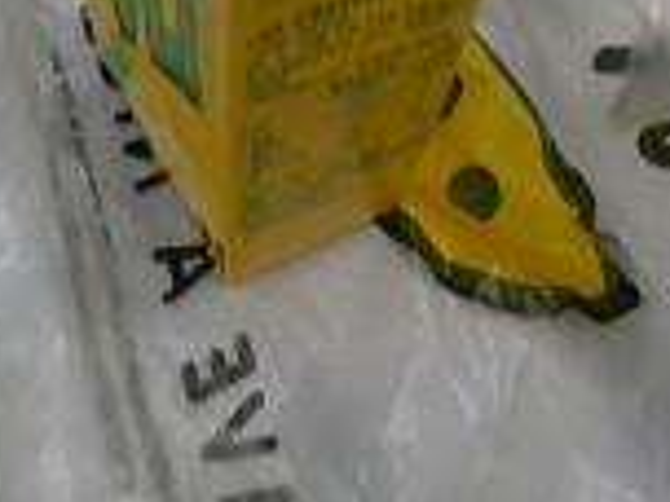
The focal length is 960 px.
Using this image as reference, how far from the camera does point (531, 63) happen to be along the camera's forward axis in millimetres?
215

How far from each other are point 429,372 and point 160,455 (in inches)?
2.10

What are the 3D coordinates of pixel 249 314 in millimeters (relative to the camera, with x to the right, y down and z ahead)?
(-17, 13, 186)

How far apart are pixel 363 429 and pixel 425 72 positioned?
67 millimetres

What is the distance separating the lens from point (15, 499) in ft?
0.539

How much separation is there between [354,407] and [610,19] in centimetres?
9.7

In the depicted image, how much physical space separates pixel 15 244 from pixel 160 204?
0.097 ft

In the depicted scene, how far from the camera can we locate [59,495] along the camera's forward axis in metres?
0.165

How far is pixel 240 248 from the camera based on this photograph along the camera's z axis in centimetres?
17.5

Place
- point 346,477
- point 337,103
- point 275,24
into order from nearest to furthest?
point 275,24, point 337,103, point 346,477

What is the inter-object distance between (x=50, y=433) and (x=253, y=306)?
4.5 cm

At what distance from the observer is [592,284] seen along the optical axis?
0.188 metres

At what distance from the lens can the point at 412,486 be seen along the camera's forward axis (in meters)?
0.173

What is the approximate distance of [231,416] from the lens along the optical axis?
17.6 cm

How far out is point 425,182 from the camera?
0.197 meters

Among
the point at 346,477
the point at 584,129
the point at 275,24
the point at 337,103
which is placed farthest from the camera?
the point at 584,129

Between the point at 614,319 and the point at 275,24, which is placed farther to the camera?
the point at 614,319

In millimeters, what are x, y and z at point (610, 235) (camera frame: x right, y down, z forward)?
(53, -3, 185)

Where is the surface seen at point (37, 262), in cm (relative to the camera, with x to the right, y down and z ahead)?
(-5.8, 0.2, 18.7)

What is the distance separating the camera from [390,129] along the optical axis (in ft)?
0.532

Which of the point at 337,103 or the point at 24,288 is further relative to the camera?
the point at 24,288

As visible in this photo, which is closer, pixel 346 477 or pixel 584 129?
pixel 346 477

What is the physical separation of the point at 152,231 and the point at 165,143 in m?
0.024
